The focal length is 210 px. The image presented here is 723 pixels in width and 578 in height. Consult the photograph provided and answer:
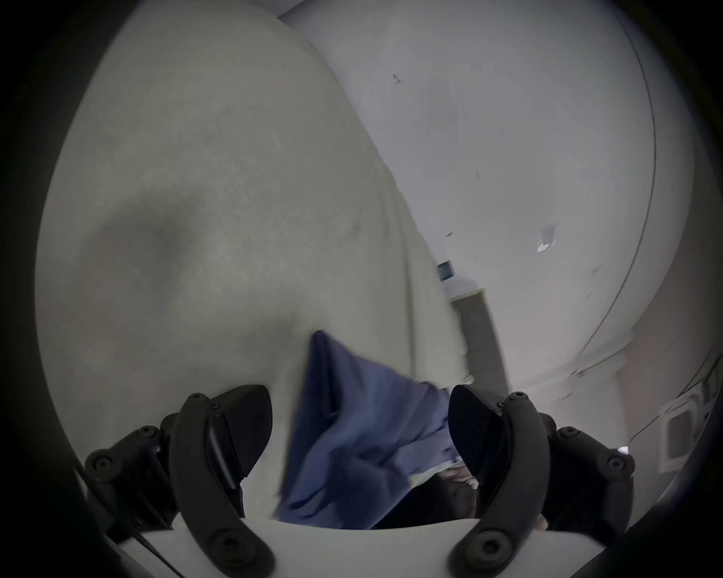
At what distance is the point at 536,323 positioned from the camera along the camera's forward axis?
2.051 meters

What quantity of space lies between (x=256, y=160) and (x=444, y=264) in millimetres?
1552

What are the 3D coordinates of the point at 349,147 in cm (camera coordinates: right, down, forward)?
(-2.4, -27.3, 35.3)

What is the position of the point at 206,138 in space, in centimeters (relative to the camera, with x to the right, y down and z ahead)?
(-9.5, -9.2, 8.5)

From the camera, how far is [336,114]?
0.352m

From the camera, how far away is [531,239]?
1.264 meters

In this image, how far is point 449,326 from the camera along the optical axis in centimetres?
105.2

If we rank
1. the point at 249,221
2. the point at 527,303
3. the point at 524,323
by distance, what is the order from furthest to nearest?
the point at 524,323
the point at 527,303
the point at 249,221

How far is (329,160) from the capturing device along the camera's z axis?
244mm

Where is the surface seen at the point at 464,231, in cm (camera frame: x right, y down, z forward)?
(68.3, -38.8, 129.2)

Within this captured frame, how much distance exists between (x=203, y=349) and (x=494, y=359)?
5.013ft

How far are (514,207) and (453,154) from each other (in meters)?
0.567

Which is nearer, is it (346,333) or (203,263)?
(203,263)

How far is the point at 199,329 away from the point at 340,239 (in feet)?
0.538

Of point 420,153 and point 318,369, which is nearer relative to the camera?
point 318,369

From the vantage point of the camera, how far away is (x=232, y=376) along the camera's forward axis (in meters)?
0.081

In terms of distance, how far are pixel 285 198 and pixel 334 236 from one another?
66 millimetres

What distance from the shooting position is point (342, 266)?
0.204m

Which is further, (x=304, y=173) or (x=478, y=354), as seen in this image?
(x=478, y=354)

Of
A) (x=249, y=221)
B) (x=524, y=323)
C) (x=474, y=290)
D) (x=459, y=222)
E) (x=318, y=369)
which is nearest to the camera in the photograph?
(x=249, y=221)

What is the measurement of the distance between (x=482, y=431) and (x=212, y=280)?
0.432ft

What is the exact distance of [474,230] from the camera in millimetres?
1275

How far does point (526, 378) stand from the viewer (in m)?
3.580
